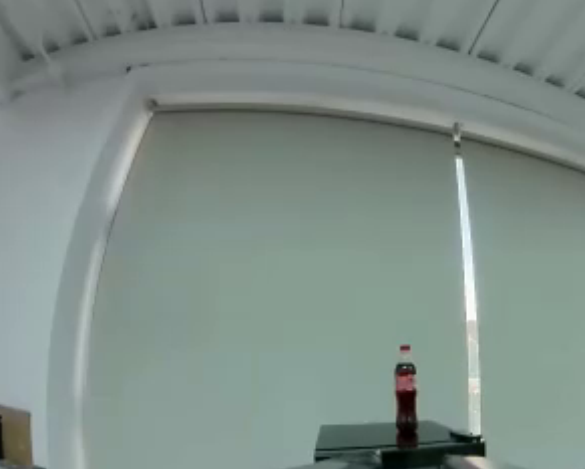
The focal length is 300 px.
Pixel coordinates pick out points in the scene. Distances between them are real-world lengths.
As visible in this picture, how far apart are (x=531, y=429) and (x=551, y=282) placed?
2.599ft

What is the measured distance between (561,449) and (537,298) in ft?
2.646

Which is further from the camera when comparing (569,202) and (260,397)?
(569,202)

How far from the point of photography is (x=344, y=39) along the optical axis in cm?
155.6

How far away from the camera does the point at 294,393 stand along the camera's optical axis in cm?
110.1

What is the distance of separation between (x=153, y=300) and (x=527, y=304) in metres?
1.732

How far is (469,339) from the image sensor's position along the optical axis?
43.33 inches

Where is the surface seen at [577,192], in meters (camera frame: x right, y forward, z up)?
(1.753, 1.403, 0.400)

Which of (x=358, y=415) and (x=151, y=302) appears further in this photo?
(x=151, y=302)

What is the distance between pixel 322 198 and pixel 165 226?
72.4 centimetres

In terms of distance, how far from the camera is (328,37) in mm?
1564

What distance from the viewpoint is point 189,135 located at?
5.568 feet

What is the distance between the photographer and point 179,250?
4.642ft

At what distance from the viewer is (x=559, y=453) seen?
2.548 ft

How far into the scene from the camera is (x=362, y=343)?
1153 mm

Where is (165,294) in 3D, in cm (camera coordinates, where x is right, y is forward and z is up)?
(-54.7, 133.6, -23.4)

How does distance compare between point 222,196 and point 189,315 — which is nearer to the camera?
point 189,315

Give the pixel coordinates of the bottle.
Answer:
(405, 393)
